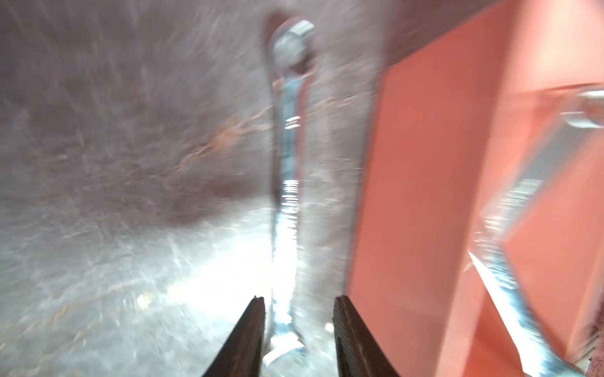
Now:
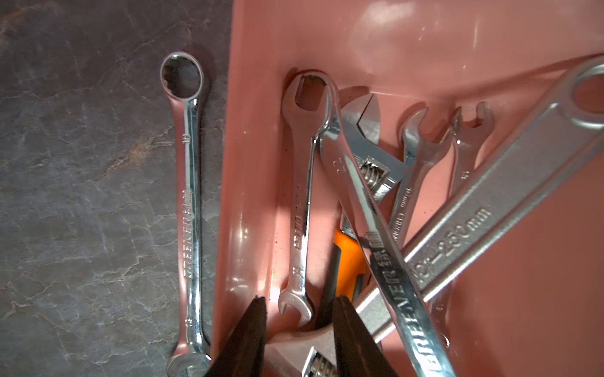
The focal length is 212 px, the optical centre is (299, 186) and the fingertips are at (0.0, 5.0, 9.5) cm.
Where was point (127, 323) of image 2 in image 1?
[204, 342]
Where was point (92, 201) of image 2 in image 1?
[157, 204]
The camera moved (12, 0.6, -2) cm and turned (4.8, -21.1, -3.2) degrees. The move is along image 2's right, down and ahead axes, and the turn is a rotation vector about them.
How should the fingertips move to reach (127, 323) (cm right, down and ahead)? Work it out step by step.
Same point in image 1: (204, 342)
Lens distortion: small
Without the rotation = (204, 342) rotated by (-4.8, 21.1, 3.2) degrees = (276, 351)
Shift in x = 276 - 127 = 149 px
Pixels from centre = 276 - 299 = -23 px
Depth = (focal length × move right - pixels from centre × move ahead) / shift = (212 × 12 - (-23) × (-2)) / 149 = (2544 - 46) / 149 = 2498 / 149 = 16.8 cm
Right of the camera ≈ -13.7 cm
Down from the camera ≈ 10.3 cm
Offset = (right, down, depth) - fingertips = (-13.7, 10.3, 16.8) - (0.0, 5.0, 9.5) = (-13.7, 5.3, 7.3) cm
Between the fingers? no
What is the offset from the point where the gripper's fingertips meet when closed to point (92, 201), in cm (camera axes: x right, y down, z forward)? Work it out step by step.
Same point in image 1: (157, 204)
Lens distortion: small
Without the rotation = (157, 204) rotated by (-4.8, 21.1, 3.2) degrees = (249, 213)
Shift in x = 249 - 92 = 157 px
Pixels from centre = 249 - 299 = -50 px
Depth = (focal length × move right - pixels from centre × move ahead) / shift = (212 × 12 - (-50) × (-2)) / 157 = (2544 - 100) / 157 = 2444 / 157 = 15.6 cm
Right of the camera = (x - centre x) × depth / focal length = (92 - 299) × 15.6 / 212 = -15.2 cm
Down from the camera = (y - centre y) × depth / focal length = (201 - 186) × 15.6 / 212 = 1.1 cm
Offset = (right, down, depth) - fingertips = (-15.2, 1.1, 15.6) - (0.0, 5.0, 9.5) = (-15.2, -3.9, 6.1) cm
Between the fingers? no
